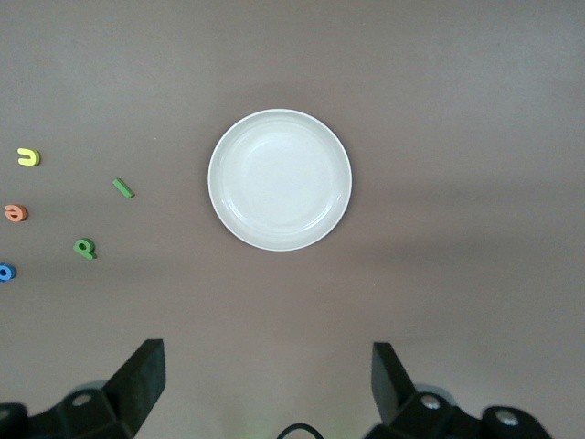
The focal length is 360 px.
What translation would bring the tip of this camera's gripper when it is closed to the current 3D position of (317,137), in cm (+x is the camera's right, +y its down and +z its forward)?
(4.2, -17.4, 32.3)

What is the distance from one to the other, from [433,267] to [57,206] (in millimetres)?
578

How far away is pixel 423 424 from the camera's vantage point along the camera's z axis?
9.5 cm

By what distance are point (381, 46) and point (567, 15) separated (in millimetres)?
239

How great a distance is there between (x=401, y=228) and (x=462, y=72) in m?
0.227

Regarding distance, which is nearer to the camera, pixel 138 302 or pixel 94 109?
pixel 94 109

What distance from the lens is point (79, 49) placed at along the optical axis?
1.530 feet

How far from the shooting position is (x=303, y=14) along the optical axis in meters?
0.454

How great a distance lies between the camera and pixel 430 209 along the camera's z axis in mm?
521

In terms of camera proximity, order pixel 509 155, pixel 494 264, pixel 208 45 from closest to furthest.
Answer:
pixel 208 45
pixel 509 155
pixel 494 264

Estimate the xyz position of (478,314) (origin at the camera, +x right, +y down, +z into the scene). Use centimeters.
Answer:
(29.5, 14.9, 56.3)

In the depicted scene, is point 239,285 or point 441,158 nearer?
point 441,158

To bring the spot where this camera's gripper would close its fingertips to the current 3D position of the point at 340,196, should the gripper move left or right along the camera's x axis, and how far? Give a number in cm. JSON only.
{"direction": "right", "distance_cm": 7.6}

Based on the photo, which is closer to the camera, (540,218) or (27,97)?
(27,97)

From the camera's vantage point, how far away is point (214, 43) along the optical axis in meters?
0.464

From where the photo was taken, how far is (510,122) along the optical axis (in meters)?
0.489

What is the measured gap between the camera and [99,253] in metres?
0.545

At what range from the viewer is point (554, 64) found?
1.541ft

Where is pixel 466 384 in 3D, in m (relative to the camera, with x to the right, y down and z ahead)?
(0.292, 0.278, 0.595)

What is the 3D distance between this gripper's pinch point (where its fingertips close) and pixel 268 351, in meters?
0.452

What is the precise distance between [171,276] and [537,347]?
605mm

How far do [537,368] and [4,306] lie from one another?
0.881m

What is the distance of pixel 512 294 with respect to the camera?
1.817ft

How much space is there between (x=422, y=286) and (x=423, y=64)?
32.4 cm

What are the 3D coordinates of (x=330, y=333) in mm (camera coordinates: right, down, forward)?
(58, 183, 575)

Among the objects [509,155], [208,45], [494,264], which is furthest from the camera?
[494,264]

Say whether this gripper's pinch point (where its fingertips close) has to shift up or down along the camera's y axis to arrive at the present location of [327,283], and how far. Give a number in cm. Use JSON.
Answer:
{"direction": "down", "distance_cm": 3.7}
